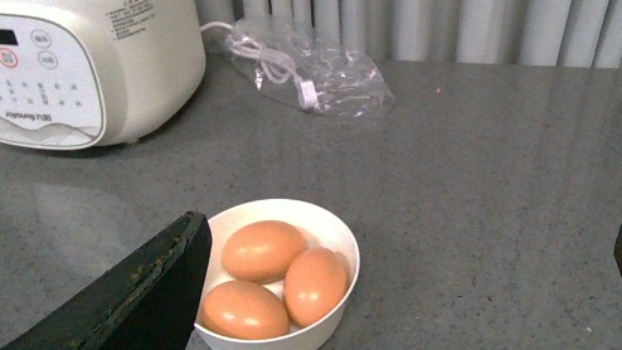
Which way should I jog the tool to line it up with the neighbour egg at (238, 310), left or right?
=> My answer: left.
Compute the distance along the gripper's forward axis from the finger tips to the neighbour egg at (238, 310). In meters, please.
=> 0.123 m forward.
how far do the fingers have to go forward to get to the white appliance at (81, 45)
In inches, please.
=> That'd be 12.4 in.
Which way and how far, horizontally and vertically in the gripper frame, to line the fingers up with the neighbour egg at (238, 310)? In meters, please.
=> Shift 0.083 m left and 0.180 m down.
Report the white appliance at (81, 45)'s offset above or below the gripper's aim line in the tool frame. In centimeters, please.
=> Move 8.9 cm down.
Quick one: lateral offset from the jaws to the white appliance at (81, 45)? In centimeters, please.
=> Just about 24.6 cm left.
